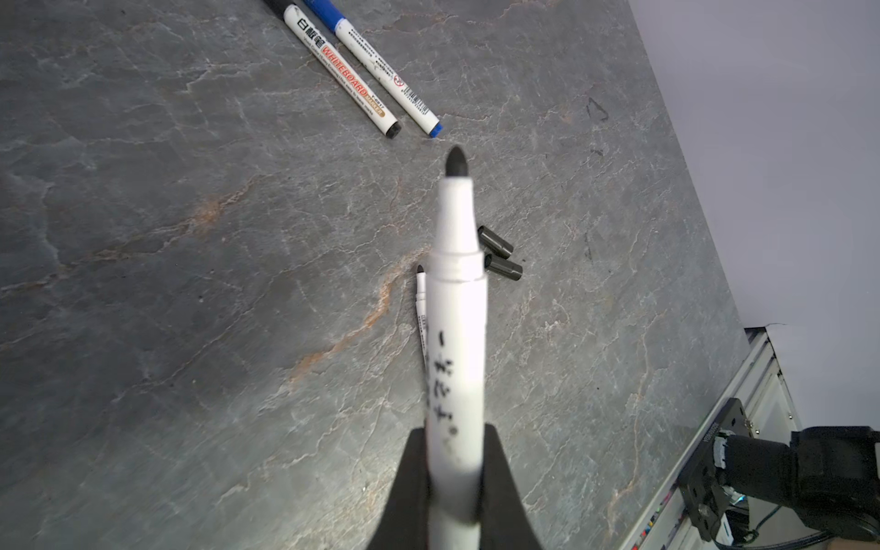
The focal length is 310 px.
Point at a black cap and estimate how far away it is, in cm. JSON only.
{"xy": [502, 249], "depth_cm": 27.2}
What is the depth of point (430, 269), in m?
0.065
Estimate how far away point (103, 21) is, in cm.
17.2
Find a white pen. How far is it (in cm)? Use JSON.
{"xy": [456, 276], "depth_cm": 6.3}
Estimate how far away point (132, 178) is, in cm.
16.5
